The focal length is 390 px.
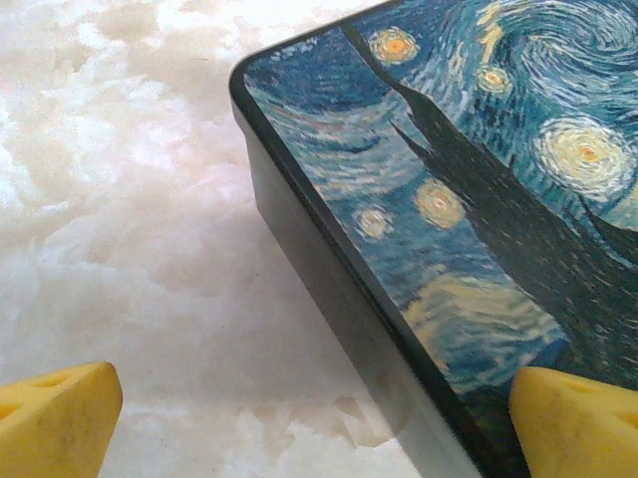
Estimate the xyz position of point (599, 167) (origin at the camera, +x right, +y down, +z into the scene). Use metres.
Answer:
(0.091, -0.024, 0.123)

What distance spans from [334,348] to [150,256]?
101mm

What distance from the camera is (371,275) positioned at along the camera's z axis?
0.106m

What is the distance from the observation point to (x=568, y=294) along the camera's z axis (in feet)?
0.348

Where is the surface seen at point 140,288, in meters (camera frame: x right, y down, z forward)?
(-0.083, 0.022, 0.188)

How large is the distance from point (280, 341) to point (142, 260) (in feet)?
0.260

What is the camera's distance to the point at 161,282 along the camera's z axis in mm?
189

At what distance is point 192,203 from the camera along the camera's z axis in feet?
0.676

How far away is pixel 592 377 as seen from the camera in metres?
0.099

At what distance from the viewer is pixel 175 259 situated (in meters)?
0.194

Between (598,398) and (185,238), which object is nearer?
(598,398)

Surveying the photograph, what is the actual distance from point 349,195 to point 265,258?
0.091 metres

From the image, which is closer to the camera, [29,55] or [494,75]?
[494,75]

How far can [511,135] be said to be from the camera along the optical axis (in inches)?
4.95

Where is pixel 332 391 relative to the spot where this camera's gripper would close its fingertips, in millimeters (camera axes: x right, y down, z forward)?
(8, 33, 81)

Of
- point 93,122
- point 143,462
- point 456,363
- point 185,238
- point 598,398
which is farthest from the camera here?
point 93,122

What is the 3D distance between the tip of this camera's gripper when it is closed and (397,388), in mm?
40

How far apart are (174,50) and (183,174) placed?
9.2cm

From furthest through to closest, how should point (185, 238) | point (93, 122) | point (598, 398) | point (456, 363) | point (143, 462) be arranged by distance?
1. point (93, 122)
2. point (185, 238)
3. point (143, 462)
4. point (456, 363)
5. point (598, 398)

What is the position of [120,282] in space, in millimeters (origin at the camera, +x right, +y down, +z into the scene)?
(-93, 19, 188)

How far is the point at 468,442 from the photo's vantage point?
0.301 ft

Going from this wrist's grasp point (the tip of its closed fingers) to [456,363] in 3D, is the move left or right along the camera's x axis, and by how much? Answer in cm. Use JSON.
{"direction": "right", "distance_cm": 3.5}

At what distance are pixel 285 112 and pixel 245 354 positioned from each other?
0.358ft

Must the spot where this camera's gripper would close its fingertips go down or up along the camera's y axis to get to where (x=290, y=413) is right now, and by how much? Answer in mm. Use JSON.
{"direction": "down", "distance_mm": 41}

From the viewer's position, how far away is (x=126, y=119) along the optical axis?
8.82 inches

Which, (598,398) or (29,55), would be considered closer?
(598,398)
